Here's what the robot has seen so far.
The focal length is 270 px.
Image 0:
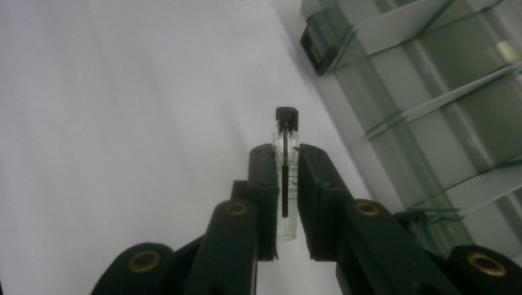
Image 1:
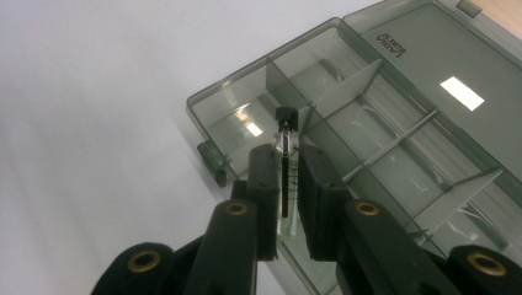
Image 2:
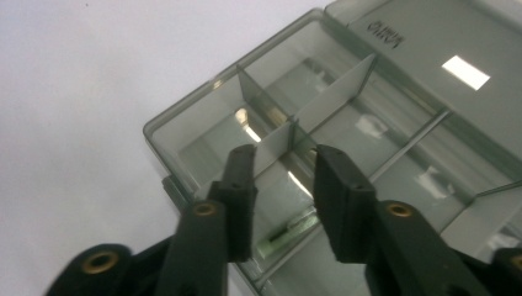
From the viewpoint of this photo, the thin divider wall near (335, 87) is 148mm away.
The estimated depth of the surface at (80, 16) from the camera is 235mm.
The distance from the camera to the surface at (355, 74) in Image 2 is 153mm.
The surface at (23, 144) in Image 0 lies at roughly 155mm from the camera.
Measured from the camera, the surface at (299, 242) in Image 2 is 154mm away.
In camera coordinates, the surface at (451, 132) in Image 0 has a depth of 164mm.
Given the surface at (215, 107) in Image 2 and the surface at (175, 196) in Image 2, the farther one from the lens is the surface at (215, 107) in Image 2.
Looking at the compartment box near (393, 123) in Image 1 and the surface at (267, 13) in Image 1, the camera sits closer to the compartment box near (393, 123) in Image 1.
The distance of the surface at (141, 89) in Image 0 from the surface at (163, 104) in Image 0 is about 17mm.
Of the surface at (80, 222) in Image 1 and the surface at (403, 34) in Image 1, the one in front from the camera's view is the surface at (80, 222) in Image 1.
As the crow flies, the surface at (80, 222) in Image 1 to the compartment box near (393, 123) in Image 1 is 239mm.
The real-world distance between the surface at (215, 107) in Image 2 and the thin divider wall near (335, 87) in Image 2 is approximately 74mm.
